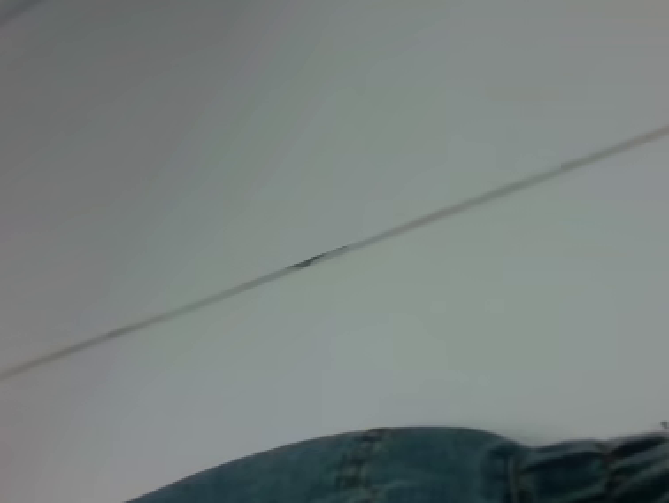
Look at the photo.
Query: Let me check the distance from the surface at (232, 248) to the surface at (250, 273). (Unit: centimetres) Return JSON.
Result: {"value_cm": 3.1}
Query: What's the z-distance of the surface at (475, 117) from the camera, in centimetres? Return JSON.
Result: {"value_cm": 45.4}
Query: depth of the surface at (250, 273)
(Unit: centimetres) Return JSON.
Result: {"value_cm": 47.1}
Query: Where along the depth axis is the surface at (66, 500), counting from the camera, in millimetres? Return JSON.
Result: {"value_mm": 430}
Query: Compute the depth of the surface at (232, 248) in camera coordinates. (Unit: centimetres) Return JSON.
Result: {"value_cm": 49.8}
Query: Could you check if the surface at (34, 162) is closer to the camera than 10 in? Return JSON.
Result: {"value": false}
